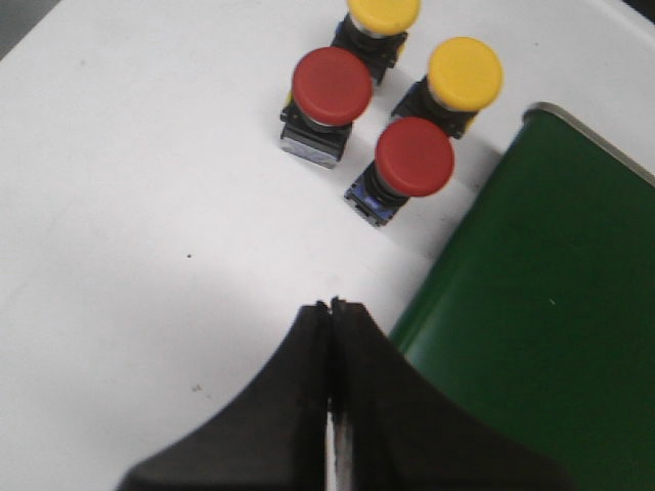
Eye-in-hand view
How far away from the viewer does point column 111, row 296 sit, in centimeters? 27.6 centimeters
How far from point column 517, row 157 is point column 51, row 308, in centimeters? 25.6 centimeters
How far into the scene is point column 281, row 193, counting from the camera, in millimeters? 301 millimeters
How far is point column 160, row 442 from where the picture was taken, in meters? 0.266 meters
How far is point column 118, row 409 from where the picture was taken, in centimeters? 26.5 centimeters
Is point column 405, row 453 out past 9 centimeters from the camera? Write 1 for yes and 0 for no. 0
